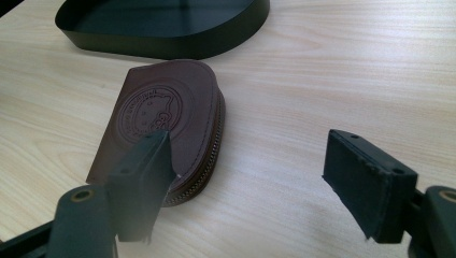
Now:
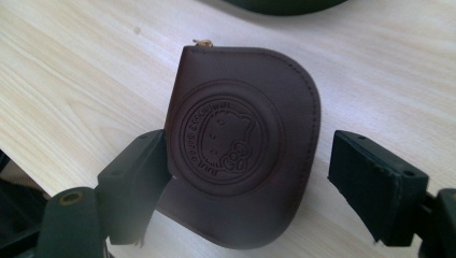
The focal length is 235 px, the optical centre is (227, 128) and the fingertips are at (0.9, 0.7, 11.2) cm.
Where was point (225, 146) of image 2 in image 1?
[152, 117]
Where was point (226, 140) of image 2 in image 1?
[153, 113]
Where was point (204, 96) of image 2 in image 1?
[138, 91]
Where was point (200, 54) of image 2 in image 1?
[139, 70]
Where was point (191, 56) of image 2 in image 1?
[132, 73]
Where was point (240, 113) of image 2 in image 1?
[163, 94]
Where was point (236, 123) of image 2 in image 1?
[160, 101]
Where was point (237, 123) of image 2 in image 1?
[161, 100]
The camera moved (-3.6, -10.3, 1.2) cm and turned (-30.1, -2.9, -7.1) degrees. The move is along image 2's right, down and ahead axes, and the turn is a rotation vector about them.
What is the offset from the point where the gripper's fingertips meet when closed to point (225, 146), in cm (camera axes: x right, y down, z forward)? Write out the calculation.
In image 1: (152, 117)
Lens distortion: small
Corrected for the turn = (152, 117) rotated by (30.1, 2.9, 7.1) degrees = (163, -33)
Disparity in y = -33 - 146 = -179 px
Pixels from centre = -33 - 128 = -161 px
Depth = (focal length * move down - pixels from centre * move ahead) / disparity = (235 * (-10.3) - (-161) * 1.2) / (-179) = (-2420.5 - (-193.2)) / (-179) = -2227.3 / (-179) = 12.4 cm
Right of the camera = (x - centre x) * depth / focal length = (225 - 227) * 12.4 / 235 = -0.1 cm
Down from the camera = (y - centre y) * depth / focal length = (146 - 128) * 12.4 / 235 = 0.9 cm
Offset = (right, down, depth) - fingertips = (-0.1, 0.9, 12.4) - (0.9, 0.7, 11.2) = (-1.0, 0.2, 1.2) cm
Would closing now pinch that exact spot? maybe
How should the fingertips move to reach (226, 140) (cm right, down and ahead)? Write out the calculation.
In image 1: (153, 113)
Lens distortion: small
Corrected for the turn = (153, 113) rotated by (30.1, 2.9, 7.1) degrees = (164, -38)
Disparity in y = -38 - 140 = -178 px
Pixels from centre = -38 - 128 = -166 px
Depth = (focal length * move down - pixels from centre * move ahead) / disparity = (235 * (-10.3) - (-166) * 1.2) / (-178) = (-2420.5 - (-199.2)) / (-178) = -2221.3 / (-178) = 12.5 cm
Right of the camera = (x - centre x) * depth / focal length = (226 - 227) * 12.5 / 235 = -0.1 cm
Down from the camera = (y - centre y) * depth / focal length = (140 - 128) * 12.5 / 235 = 0.6 cm
Offset = (right, down, depth) - fingertips = (-0.1, 0.6, 12.5) - (0.9, 0.7, 11.2) = (-1.0, -0.1, 1.3) cm
Would closing now pinch that exact spot? maybe
